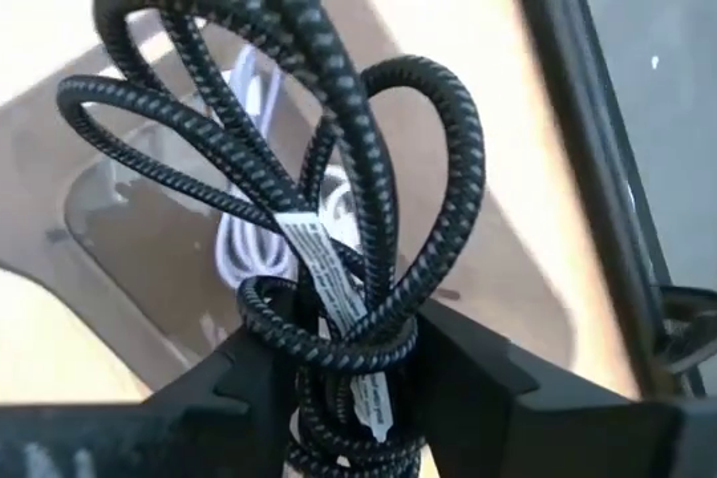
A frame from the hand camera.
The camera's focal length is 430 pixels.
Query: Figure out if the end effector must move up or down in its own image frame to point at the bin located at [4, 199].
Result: Up
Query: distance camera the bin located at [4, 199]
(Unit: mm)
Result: 173 mm
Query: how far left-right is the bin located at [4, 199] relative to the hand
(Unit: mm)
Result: 134 mm to the left
